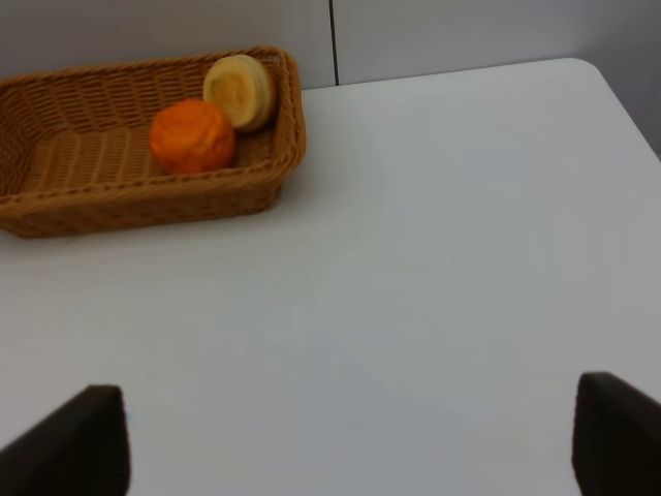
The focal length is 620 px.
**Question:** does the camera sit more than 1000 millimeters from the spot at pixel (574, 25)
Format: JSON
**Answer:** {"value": false}

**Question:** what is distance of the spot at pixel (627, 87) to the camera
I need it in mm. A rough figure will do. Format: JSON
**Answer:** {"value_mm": 724}

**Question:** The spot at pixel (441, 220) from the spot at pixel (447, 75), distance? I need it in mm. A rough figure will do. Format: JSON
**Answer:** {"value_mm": 233}

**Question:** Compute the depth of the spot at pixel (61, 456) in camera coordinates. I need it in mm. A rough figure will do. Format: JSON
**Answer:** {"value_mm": 95}

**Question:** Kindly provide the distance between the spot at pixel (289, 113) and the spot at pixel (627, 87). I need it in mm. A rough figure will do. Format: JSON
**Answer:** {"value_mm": 424}

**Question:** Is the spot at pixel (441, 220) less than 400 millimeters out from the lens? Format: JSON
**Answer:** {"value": false}

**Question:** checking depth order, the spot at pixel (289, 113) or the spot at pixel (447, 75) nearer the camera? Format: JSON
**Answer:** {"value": "spot at pixel (289, 113)"}

